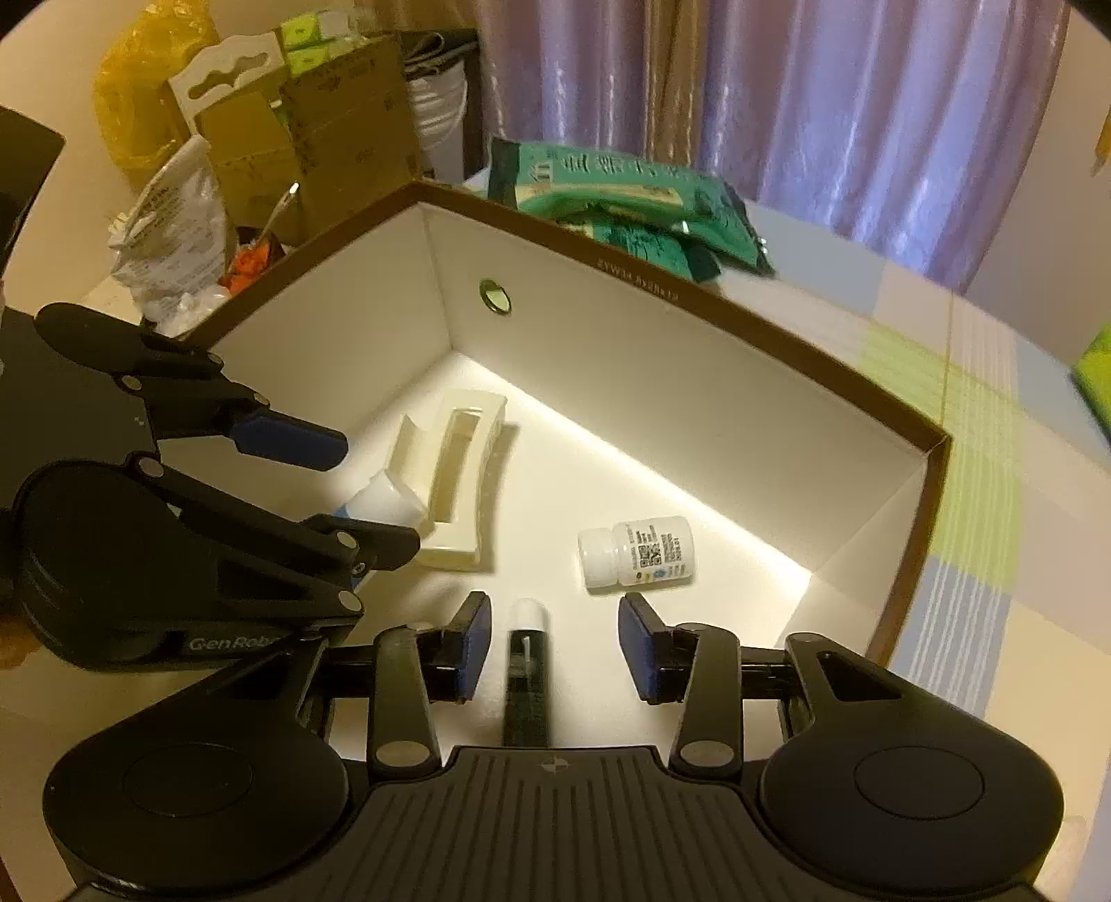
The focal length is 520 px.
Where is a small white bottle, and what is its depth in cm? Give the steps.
Position in the image: (638, 552)
Opposite edges: (579, 560), (693, 546)
Size in the image = √((693 - 579)² + (560 - 546)²) = 115 px
True size ≈ 4.6 cm
Distance from the camera = focal length × true size / size in the image = 520 × 4.6 / 115 = 20.8 cm
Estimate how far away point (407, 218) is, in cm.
21.9
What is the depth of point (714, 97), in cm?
87.0
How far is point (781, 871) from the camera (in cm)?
3.7
